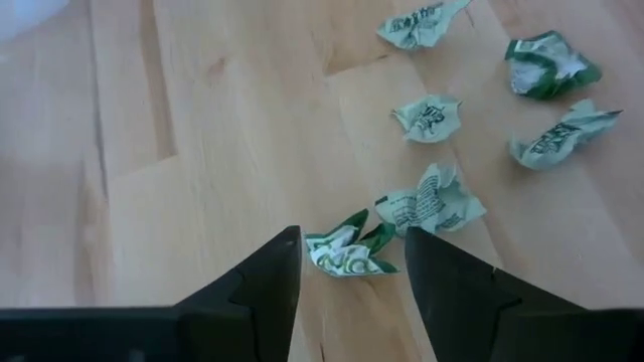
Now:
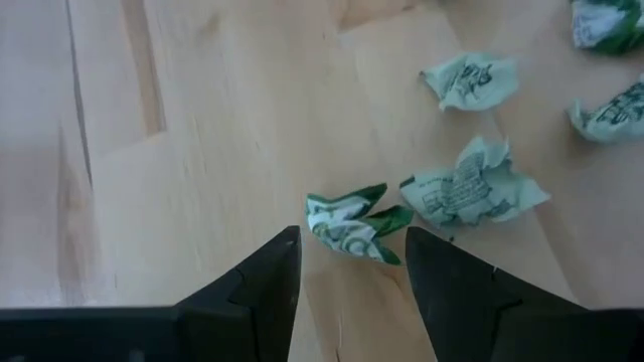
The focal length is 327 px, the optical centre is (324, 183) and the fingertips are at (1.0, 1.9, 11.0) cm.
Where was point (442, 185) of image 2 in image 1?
[408, 202]
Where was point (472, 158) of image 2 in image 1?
[429, 180]
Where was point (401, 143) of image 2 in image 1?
[376, 169]
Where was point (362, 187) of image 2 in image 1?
[349, 216]
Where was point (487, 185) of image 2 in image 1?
[441, 202]
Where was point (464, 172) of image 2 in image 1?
[424, 191]
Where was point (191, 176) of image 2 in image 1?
[198, 195]
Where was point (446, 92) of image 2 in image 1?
[411, 127]
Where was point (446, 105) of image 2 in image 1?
[407, 138]
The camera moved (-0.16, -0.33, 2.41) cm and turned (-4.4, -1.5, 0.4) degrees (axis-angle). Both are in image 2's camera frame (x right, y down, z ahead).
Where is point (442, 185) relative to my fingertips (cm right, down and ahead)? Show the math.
Same point in image 1: (408, 202)
Lens distortion: small
Corrected for the turn = (408, 202) rotated by (4.4, 1.5, -0.4) degrees = (417, 176)
Parallax in x = 417 − 442 = -25 px
Pixels from centre = 417 − 324 = 93 px
Depth = (focal length × move right − pixels from centre × move ahead) ÷ parallax = (327 × (-0.16) − 93 × 2.41) ÷ (-25) = (-52.32 − 224.13) ÷ (-25) = -276.45 ÷ (-25) = 11.1 cm
Right of the camera = (x − centre x) × depth ÷ focal length = (442 − 324) × 11.1 ÷ 327 = 4.0 cm
Down from the camera = (y − centre y) × depth ÷ focal length = (185 − 183) × 11.1 ÷ 327 = 0.1 cm
From the fingertips = (right, down, depth) − fingertips = (4.0, 0.1, 11.1) − (1.0, 1.9, 11.0) = (3.0, -1.8, 0.1) cm
Between the fingers? maybe
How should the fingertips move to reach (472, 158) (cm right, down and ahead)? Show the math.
Same point in image 1: (429, 180)
Lens distortion: small
Corrected for the turn = (429, 180) rotated by (4.4, 1.5, -0.4) degrees = (439, 154)
Parallax in x = 439 − 472 = -33 px
Pixels from centre = 439 − 324 = 115 px
Depth = (focal length × move right − pixels from centre × move ahead) ÷ parallax = (327 × (-0.16) − 115 × 2.41) ÷ (-33) = (-52.32 − 277.15) ÷ (-33) = -329.47 ÷ (-33) = 10.0 cm
Right of the camera = (x − centre x) × depth ÷ focal length = (472 − 324) × 10.0 ÷ 327 = 4.5 cm
Down from the camera = (y − centre y) × depth ÷ focal length = (158 − 183) × 10.0 ÷ 327 = -0.8 cm
From the fingertips = (right, down, depth) − fingertips = (4.5, -0.8, 10.0) − (1.0, 1.9, 11.0) = (3.5, -2.7, -1.0) cm
Between the fingers? no
